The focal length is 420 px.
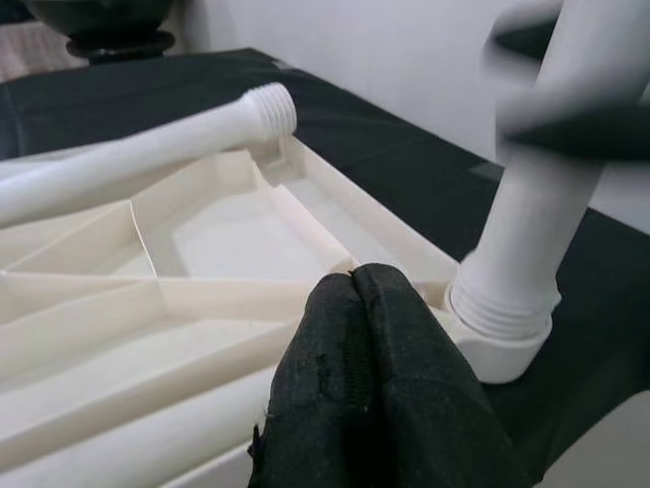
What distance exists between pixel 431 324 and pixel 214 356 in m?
0.160

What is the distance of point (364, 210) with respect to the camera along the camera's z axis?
338mm

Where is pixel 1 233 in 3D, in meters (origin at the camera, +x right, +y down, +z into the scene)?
(-0.233, -0.007, 0.293)

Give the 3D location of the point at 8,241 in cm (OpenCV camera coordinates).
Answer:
(-22.7, -0.1, 29.1)

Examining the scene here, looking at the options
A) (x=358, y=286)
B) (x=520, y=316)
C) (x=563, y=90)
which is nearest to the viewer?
(x=358, y=286)

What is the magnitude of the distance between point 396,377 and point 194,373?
6.44 inches

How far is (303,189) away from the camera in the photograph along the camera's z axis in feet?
1.287

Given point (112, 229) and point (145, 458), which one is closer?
point (145, 458)

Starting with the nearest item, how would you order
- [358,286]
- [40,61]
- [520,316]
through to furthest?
[358,286], [520,316], [40,61]

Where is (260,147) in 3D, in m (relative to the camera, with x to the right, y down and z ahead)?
(-0.068, -0.095, 0.412)

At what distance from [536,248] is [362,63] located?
49.0 cm

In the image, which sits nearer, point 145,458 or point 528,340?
point 145,458

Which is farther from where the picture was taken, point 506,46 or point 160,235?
point 160,235

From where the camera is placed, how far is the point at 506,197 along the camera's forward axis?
0.194 meters

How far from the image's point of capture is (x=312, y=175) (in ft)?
1.310

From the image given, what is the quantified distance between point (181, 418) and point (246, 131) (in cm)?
28.8

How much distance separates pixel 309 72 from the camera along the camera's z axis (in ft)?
2.449

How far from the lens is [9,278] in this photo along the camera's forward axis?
0.808 ft

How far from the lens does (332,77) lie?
68.3cm

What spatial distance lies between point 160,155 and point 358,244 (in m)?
0.191

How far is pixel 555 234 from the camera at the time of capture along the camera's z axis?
0.189m

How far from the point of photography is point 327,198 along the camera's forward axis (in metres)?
0.381

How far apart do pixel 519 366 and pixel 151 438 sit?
0.193m
